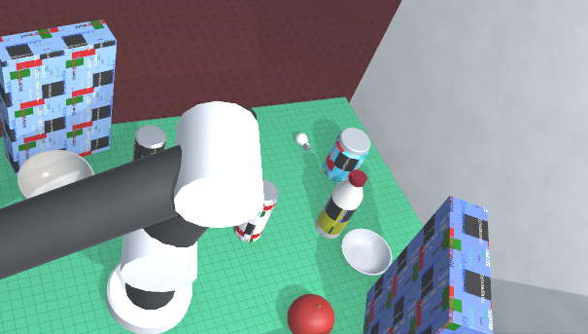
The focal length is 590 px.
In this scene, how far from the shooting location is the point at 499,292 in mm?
1128

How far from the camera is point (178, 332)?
942mm

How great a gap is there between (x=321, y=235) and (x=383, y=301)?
20.9 centimetres

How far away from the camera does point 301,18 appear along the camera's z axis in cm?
287.3

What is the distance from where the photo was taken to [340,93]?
260.7 centimetres

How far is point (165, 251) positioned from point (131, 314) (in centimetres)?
20.2

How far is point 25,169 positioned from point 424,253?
0.683m

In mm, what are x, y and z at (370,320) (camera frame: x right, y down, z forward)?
(134, 269, 1021)

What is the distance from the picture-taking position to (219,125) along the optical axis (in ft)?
2.239

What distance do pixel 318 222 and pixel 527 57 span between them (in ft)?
1.538

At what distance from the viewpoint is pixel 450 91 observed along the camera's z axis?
45.96 inches

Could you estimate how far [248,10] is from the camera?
2.790 meters

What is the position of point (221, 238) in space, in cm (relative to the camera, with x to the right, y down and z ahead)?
(-13.5, 13.2, 107.9)

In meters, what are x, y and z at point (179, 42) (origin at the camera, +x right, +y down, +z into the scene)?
(-0.490, -0.529, 2.512)

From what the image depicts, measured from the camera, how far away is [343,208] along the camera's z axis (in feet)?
3.531

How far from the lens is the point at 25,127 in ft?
3.138
